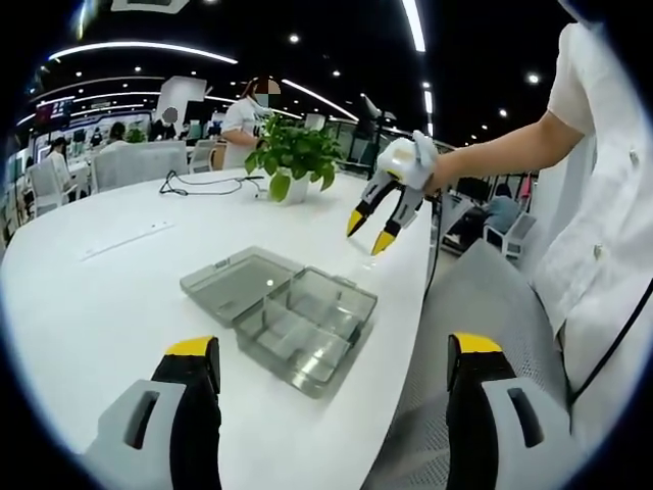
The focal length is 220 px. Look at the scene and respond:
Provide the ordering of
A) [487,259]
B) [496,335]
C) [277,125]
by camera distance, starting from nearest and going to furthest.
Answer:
[496,335] → [487,259] → [277,125]

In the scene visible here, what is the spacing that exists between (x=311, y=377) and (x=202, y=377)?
0.126m

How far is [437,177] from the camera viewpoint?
0.305m

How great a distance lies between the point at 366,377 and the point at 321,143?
25.93 inches

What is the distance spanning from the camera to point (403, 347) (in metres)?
0.266

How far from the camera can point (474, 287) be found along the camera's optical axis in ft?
0.934

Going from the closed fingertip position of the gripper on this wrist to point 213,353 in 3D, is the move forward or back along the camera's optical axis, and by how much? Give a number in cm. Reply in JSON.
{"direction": "back", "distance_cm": 3.1}

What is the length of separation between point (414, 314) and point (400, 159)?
0.251 m

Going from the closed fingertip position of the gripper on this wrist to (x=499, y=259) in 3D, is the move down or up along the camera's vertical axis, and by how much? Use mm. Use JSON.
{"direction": "up", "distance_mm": 32}

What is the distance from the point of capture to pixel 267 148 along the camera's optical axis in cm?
67.9

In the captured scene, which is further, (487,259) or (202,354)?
(487,259)

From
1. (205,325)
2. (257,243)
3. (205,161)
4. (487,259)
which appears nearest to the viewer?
(205,325)

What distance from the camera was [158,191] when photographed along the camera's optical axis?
62.6 centimetres

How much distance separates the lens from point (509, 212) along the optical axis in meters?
1.757

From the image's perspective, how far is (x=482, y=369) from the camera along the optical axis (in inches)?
2.51

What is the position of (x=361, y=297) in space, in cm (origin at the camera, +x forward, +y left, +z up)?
(29.4, -4.3, -7.5)

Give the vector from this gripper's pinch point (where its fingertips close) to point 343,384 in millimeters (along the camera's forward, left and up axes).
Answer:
(87, -10, -97)

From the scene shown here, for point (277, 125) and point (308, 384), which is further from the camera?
point (277, 125)

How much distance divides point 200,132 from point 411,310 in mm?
3940

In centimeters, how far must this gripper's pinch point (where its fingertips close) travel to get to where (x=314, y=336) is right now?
15.8

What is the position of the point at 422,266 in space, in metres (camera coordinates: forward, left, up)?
(0.518, -0.237, -0.059)

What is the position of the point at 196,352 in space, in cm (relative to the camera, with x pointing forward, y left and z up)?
(7.4, 6.1, -4.9)

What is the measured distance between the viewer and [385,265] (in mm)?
480

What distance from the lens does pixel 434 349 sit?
0.851 feet

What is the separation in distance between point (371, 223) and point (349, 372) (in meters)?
0.593

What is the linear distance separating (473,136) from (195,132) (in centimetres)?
610.5

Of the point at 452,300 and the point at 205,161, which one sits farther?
the point at 205,161
